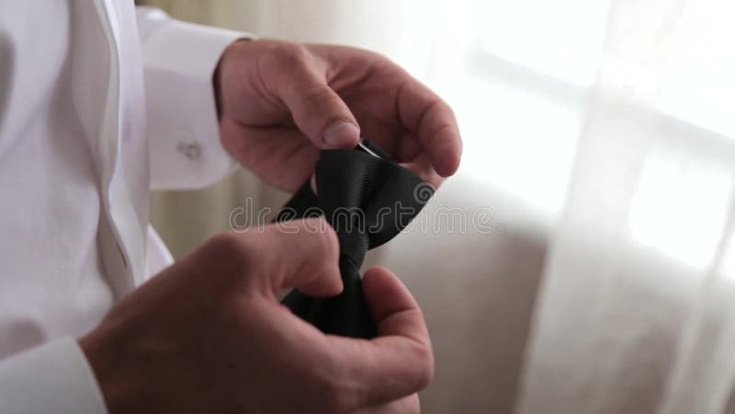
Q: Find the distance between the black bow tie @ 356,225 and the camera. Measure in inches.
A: 25 inches or so.
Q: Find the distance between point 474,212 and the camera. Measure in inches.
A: 36 inches or so.
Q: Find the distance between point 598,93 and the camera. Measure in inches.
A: 30 inches or so.
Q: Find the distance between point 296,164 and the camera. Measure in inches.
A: 31 inches or so.
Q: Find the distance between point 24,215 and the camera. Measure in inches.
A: 25 inches or so.
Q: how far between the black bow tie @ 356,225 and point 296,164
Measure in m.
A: Roughly 0.15 meters.
